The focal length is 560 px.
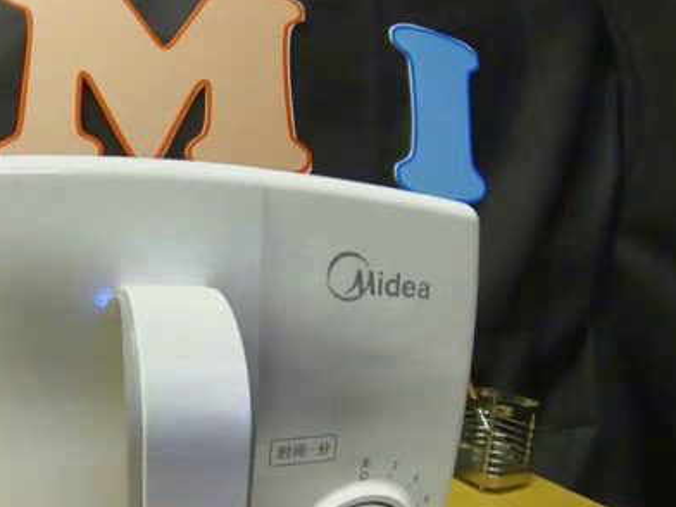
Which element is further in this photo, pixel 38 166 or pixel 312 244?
pixel 312 244

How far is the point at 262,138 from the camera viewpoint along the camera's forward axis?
0.60m

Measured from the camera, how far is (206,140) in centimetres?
56.9

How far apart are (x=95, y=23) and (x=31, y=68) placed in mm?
92

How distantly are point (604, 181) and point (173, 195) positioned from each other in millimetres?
883

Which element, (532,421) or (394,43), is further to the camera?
(394,43)

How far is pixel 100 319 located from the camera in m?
0.10

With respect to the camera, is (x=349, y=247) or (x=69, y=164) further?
(x=349, y=247)

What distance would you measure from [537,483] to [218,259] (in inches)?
21.97

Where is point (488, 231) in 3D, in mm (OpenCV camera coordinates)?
(205, -42, 738)

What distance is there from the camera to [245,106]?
0.59m

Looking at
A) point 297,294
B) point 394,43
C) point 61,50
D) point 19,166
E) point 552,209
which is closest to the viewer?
point 19,166

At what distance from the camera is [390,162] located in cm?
68.2

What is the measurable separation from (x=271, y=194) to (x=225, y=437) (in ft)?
0.20

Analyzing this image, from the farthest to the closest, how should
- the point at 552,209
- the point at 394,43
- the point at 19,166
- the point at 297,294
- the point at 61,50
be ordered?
the point at 552,209 > the point at 394,43 > the point at 61,50 > the point at 297,294 > the point at 19,166

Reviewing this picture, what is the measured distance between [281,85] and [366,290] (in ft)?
1.77

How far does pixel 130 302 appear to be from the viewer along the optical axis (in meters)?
0.09

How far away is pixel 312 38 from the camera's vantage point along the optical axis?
0.64 m

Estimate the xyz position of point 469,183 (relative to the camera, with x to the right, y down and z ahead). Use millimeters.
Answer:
(181, -114, 737)

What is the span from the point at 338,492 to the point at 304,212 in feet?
0.25

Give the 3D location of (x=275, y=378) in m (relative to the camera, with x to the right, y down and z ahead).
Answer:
(-0.013, 0.031, 0.116)

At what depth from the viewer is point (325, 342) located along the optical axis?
123 mm

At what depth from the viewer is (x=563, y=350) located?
0.82 m
